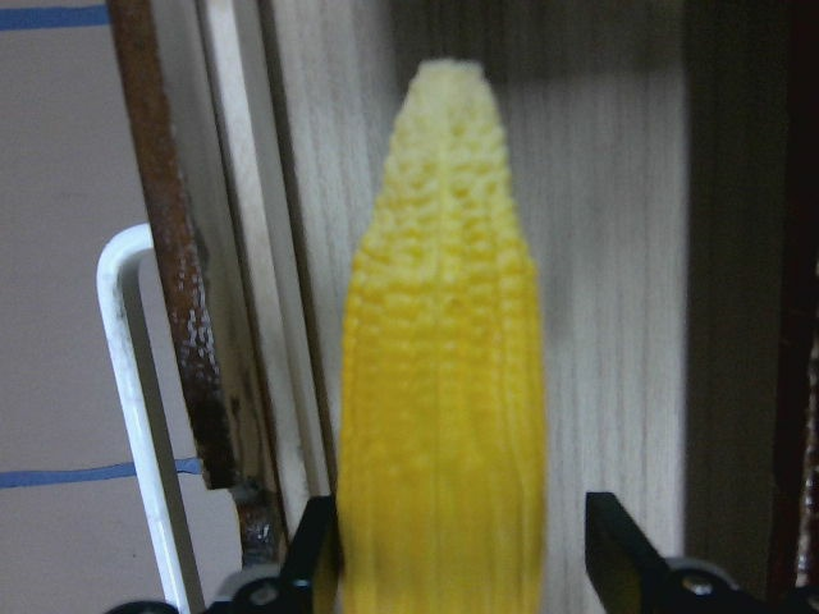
To point right at the corn at pixel (442, 461), I need to shift 0.01 m to the left and 0.02 m up.
